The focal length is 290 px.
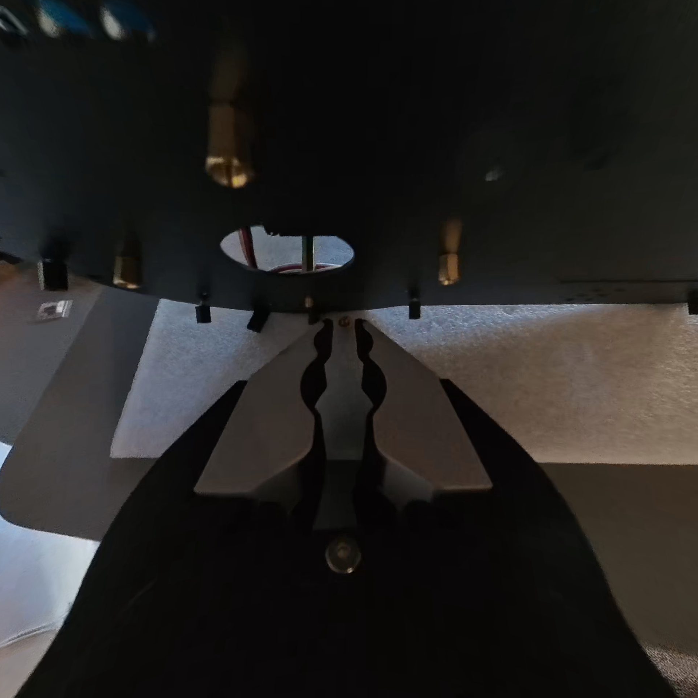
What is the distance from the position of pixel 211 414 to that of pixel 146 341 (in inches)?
4.53

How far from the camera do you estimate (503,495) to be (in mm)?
63

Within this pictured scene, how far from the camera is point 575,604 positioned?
0.048 meters

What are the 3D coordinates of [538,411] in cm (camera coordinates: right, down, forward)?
(9.0, 3.0, 14.0)

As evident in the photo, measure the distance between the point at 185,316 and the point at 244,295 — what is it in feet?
0.201

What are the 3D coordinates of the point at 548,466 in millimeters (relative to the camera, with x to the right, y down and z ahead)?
(89, 52, 131)

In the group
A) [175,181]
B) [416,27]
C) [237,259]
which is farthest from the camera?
[237,259]

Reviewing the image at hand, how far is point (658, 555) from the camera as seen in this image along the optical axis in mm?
117

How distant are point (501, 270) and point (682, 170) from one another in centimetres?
5.2

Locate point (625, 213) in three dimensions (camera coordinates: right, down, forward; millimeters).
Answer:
(65, -32, 69)

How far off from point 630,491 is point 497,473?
4.30 inches

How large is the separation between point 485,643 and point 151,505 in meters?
0.064

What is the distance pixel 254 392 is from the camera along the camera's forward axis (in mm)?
90

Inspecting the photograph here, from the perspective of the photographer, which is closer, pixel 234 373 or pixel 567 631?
pixel 567 631

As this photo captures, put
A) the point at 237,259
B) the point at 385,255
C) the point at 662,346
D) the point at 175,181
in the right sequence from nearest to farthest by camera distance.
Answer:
the point at 175,181
the point at 385,255
the point at 237,259
the point at 662,346

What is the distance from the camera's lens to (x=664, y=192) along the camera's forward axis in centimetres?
6.1

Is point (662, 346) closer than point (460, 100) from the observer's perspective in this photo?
No

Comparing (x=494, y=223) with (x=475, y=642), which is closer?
(x=475, y=642)

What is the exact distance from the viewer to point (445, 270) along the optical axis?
3.56 inches

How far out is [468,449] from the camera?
0.073m

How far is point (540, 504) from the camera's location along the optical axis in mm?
61

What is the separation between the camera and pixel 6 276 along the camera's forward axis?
66.4 centimetres

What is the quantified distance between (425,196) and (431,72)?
0.084ft
